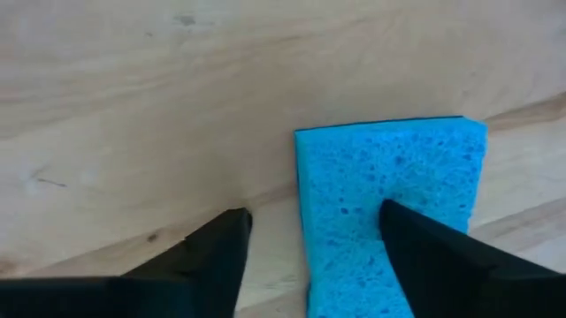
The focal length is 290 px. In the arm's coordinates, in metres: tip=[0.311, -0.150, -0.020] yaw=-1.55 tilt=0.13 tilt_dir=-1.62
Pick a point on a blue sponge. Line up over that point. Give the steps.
Blue sponge: at (408, 162)
Spot straight below the gripper: (311, 211)
Gap right in the picture ~ 0.026 m
Gap up in the picture ~ 0.025 m
Picture right, in the arm's axes = (cos(yaw), sin(yaw)) = (cos(-1.55), sin(-1.55)) = (0.021, -1.000)
Picture up, in the arm's axes = (-sin(yaw), cos(yaw)) = (1.000, 0.021)
Move = gap right * picture right + gap up * picture up = 0.026 * (0.021, -1.000) + 0.025 * (1.000, 0.021) = (0.026, -0.025) m
New position = tip + move = (0.311, -0.150) + (0.026, -0.025) = (0.337, -0.175) m
Length of the move = sqrt(0.026**2 + (-0.025)**2) = 0.036 m
Lined up to begin with (within 0.02 m)? 0.036 >= 0.02, so no
